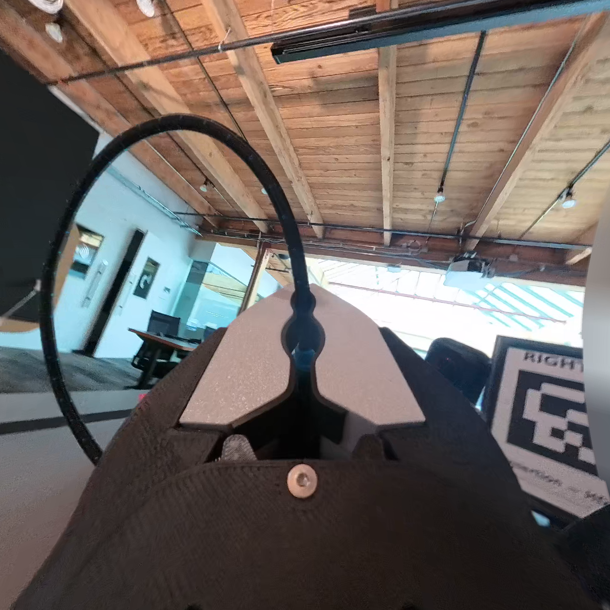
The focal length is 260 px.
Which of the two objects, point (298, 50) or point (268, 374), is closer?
point (268, 374)

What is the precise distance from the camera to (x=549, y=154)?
2455 millimetres

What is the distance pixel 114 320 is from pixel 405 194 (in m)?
5.152

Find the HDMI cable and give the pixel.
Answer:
(49, 297)

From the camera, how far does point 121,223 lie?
4479mm

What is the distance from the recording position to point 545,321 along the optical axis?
4.361m

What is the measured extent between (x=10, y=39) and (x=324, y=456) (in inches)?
187.72

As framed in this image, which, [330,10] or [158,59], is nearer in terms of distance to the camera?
[330,10]

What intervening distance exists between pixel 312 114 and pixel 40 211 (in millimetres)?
3059

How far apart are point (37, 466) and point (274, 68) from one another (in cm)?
321.6

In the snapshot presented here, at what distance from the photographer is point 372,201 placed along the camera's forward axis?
386.2 centimetres

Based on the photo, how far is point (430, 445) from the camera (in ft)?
0.193

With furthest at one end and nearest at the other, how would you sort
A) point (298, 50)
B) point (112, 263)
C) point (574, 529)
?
1. point (112, 263)
2. point (298, 50)
3. point (574, 529)

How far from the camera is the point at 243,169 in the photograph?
3983mm

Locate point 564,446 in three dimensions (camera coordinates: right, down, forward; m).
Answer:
(0.446, 0.243, 0.439)

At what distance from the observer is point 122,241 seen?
4.555m

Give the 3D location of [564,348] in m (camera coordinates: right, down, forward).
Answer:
(0.513, 0.086, 0.506)

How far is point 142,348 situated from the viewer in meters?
2.785
